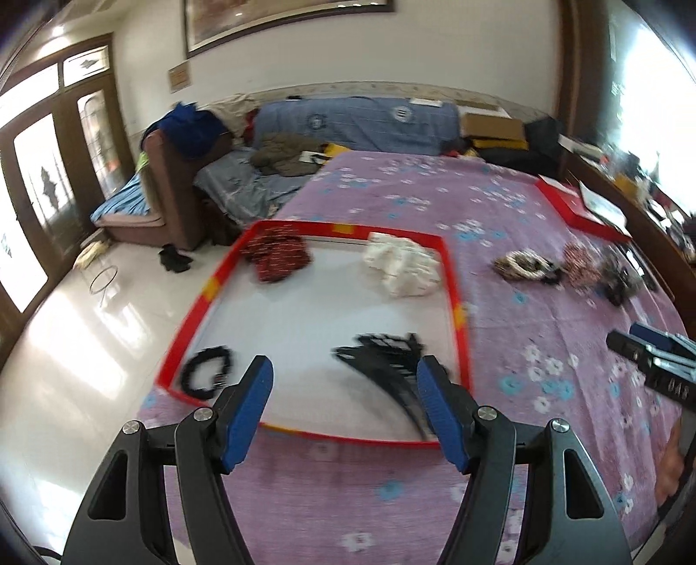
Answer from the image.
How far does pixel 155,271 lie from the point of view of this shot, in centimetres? 160.2
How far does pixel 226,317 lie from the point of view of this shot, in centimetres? 26.5
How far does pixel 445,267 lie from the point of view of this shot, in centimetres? 31.2
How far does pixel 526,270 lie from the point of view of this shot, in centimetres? 31.7
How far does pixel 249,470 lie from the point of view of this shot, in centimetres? 16.3
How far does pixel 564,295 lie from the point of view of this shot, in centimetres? 28.9
